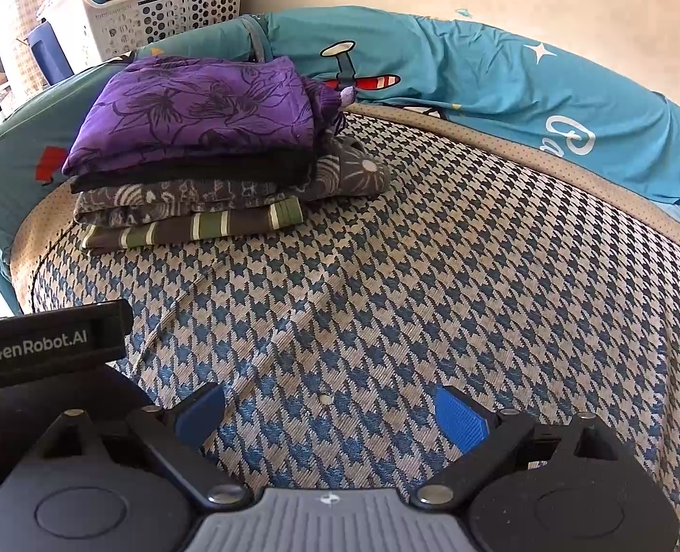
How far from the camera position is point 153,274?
0.30 m

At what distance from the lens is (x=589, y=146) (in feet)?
1.30

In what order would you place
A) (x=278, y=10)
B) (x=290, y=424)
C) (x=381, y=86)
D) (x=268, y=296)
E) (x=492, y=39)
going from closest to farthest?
(x=290, y=424), (x=268, y=296), (x=492, y=39), (x=381, y=86), (x=278, y=10)

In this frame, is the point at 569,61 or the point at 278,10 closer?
the point at 569,61

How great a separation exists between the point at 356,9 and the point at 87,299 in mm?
613

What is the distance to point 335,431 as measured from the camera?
21.4 centimetres

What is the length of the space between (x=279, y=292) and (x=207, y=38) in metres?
0.52

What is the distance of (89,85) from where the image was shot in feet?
1.19

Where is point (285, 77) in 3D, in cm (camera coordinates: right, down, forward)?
(-5.6, -21.4, 33.5)

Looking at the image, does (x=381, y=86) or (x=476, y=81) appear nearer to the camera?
(x=476, y=81)

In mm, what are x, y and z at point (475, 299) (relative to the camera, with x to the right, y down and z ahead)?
(116, 19, 290)

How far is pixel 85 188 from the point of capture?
27.9 cm

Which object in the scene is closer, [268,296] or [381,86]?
[268,296]

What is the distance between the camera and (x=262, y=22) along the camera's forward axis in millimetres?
567

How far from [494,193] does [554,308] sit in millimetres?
167

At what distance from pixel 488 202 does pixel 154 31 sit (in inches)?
25.68

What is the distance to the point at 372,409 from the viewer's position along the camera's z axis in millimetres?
225

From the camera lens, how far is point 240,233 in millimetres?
331

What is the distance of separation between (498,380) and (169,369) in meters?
0.25

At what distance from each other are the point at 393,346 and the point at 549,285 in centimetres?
17.2

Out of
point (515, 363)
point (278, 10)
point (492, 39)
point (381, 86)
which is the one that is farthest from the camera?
point (278, 10)

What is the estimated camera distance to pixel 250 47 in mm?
564

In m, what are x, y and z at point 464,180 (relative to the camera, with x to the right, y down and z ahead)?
(0.151, -0.118, 0.406)
